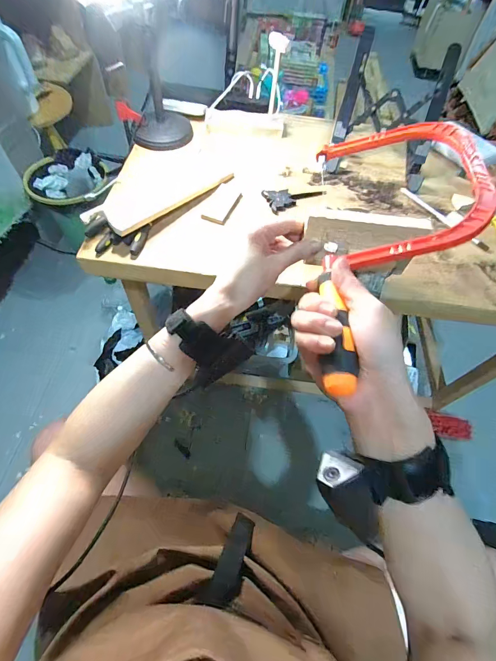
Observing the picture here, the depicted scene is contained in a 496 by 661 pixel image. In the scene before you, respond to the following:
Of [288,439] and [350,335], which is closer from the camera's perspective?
[350,335]

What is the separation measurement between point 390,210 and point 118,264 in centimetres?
42.6

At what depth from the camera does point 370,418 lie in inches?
9.53

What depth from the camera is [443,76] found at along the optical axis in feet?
1.744

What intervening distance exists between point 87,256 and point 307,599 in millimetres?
563

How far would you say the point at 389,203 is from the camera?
0.533 meters

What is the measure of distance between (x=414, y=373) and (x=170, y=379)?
86.2 cm

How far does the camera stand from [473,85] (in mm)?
1514

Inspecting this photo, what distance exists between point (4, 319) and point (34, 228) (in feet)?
1.093

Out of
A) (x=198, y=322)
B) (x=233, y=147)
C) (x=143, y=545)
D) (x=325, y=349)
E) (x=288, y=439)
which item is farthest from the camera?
(x=288, y=439)

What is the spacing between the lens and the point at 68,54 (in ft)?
4.252

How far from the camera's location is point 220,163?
547 mm

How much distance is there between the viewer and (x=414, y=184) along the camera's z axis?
546 mm

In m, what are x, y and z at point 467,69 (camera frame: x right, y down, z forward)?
(1.016, -1.208, 1.511)

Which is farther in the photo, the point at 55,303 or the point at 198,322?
the point at 55,303

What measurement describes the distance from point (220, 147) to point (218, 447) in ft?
2.408

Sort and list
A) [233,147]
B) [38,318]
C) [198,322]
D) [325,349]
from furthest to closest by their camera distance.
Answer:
1. [38,318]
2. [233,147]
3. [198,322]
4. [325,349]

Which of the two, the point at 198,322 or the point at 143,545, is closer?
the point at 198,322

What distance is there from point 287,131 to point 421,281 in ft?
1.233

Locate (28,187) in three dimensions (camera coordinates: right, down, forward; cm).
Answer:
(-67.6, -44.2, 100.9)

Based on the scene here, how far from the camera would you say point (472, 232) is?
0.850ft

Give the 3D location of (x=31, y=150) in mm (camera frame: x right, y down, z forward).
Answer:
(-686, -572, 1037)

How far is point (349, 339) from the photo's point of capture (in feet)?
0.788
